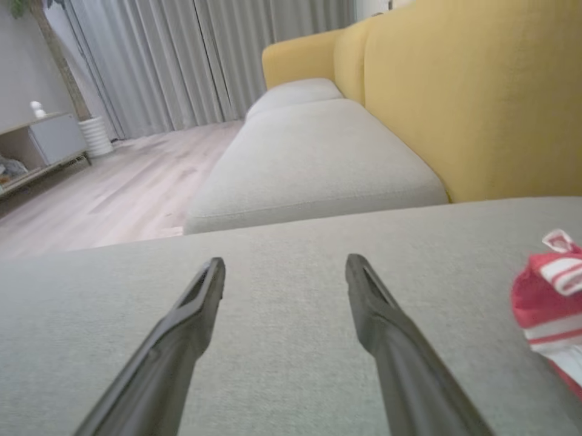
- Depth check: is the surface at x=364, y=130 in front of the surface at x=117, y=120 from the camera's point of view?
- yes
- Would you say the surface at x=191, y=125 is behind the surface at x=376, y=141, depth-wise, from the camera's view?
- yes
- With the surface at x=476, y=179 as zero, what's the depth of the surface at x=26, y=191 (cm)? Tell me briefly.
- The surface at x=26, y=191 is farther by 181 centimeters.
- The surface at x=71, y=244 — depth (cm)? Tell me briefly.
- Around 137 centimeters.
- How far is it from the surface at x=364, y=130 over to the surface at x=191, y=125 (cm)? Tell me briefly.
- Around 326 centimeters, point to point.
